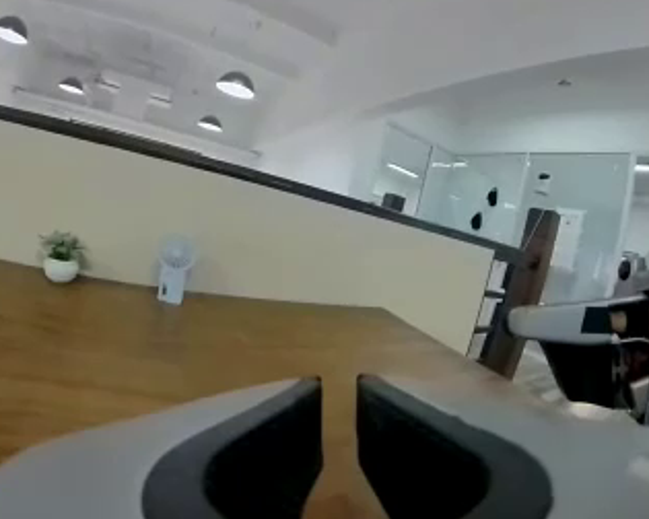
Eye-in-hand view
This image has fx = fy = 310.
<question>depth from camera for point 489,11
A) 0.4 metres B) 0.8 metres C) 3.9 metres D) 1.8 metres</question>
<answer>D</answer>
<question>Checking: how far is point 530,239 from my camera right now?
A) 0.8 metres B) 1.5 metres</question>
<answer>B</answer>
<question>What is the distance between the camera and point 209,13?
A) 6.2 metres B) 3.3 metres</question>
<answer>B</answer>
<question>I'd like the distance from the camera to point 69,192. (in m) Roughly is fine.</question>
<answer>0.5 metres</answer>
<question>Who's farther from the camera here, point 437,151 or point 155,328?
A) point 155,328 B) point 437,151</question>
<answer>B</answer>
